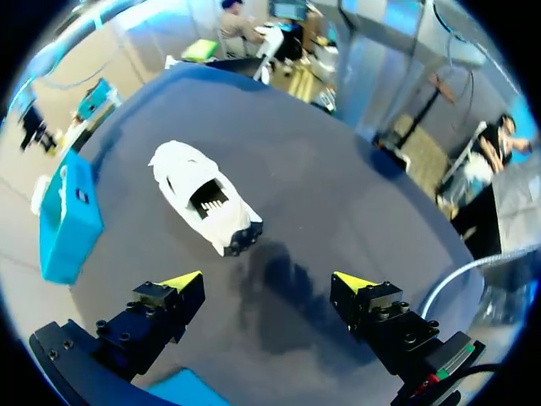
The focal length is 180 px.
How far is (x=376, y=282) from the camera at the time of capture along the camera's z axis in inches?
10.38

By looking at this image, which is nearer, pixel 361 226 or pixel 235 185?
pixel 361 226

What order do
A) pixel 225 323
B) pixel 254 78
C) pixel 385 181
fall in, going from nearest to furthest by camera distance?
pixel 225 323, pixel 385 181, pixel 254 78

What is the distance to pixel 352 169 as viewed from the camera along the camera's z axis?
34.5 cm

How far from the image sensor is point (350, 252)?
0.288 m

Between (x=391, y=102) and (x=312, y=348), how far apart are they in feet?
2.624

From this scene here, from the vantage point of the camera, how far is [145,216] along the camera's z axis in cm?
33.5

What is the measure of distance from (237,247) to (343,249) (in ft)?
0.596

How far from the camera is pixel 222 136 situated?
0.395 m

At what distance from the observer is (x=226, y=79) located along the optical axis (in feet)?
1.623

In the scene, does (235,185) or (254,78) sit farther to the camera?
(254,78)

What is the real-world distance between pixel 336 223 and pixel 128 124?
0.763m

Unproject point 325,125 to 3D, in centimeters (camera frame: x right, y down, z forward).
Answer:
(14.0, -20.0, 39.1)

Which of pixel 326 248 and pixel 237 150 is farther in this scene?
pixel 237 150

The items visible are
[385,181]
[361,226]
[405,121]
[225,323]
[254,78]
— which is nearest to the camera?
[225,323]

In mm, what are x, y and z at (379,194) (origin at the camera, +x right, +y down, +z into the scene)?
(230, -27, 323)

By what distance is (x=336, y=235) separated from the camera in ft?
0.986

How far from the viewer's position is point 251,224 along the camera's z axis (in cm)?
28.8

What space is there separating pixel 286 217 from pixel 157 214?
0.274m

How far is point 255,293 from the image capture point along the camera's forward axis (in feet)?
0.899

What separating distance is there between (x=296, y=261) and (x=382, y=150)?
92.0 centimetres

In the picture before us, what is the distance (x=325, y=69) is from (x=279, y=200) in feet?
6.325

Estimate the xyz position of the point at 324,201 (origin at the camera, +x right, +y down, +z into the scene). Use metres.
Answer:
(0.104, -0.010, 0.324)
